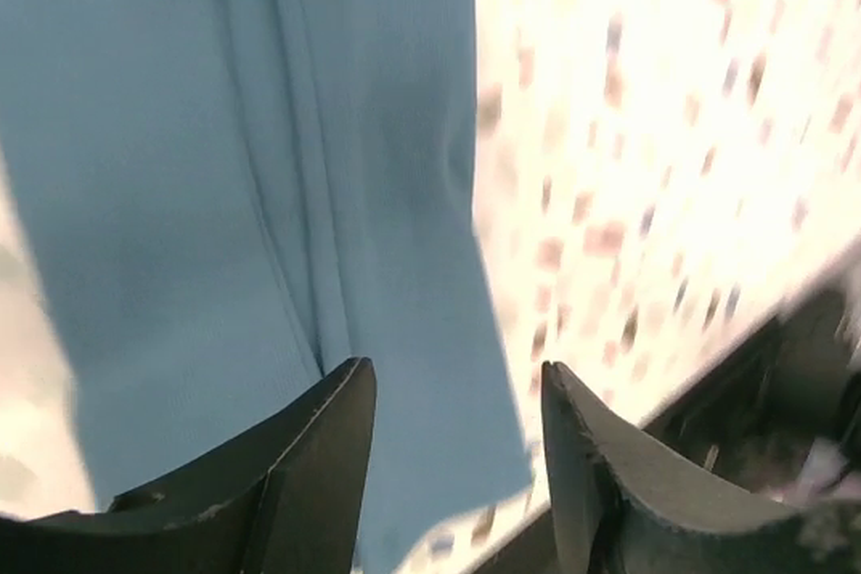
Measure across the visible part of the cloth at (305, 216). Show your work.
Physical span ≈ 17.3 cm
Endpoints: (31, 247), (470, 198)
Span in the image = √((470 − 31)² + (247 − 198)²) = 442 px
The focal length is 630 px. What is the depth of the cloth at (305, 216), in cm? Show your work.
Distance from the camera = focal length × physical span / span in the image = 630 × 17.3 / 442 = 24.7 cm
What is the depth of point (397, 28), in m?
0.269
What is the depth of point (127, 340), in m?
0.231
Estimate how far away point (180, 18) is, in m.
0.224
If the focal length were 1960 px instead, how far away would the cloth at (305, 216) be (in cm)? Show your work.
Distance from the camera = focal length × physical span / span in the image = 1960 × 17.3 / 442 = 76.7 cm
